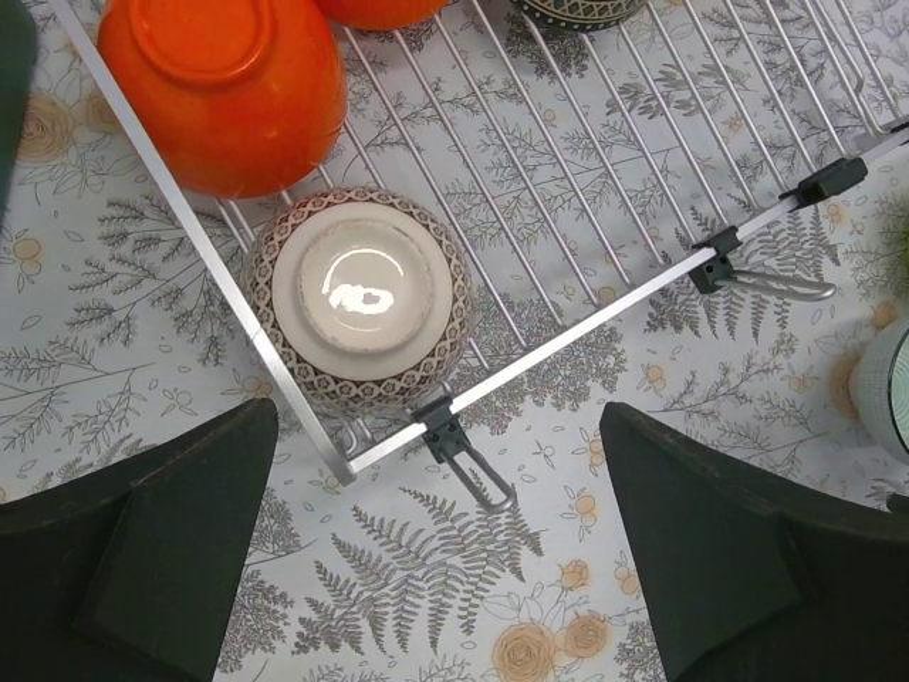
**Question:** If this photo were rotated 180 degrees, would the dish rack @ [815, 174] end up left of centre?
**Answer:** yes

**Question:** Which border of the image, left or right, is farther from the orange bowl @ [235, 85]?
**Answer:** right

